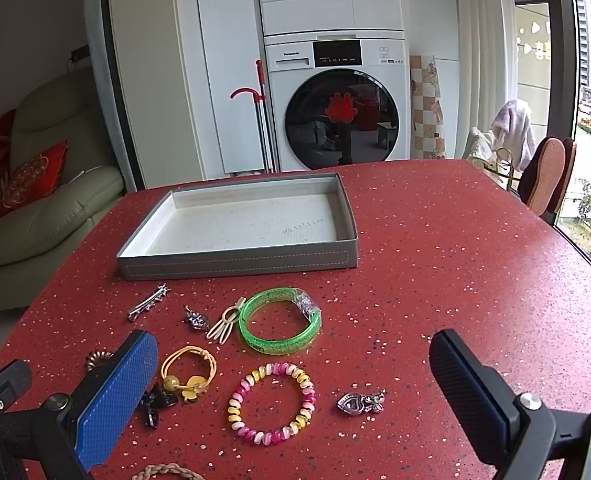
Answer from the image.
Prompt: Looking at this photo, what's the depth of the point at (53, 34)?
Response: 140.8 centimetres

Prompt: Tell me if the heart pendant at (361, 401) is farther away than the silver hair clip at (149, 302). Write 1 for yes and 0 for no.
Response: 0

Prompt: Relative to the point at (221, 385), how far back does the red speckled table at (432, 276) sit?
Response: 8.7 centimetres

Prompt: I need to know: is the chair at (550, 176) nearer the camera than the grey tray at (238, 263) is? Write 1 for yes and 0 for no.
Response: 0

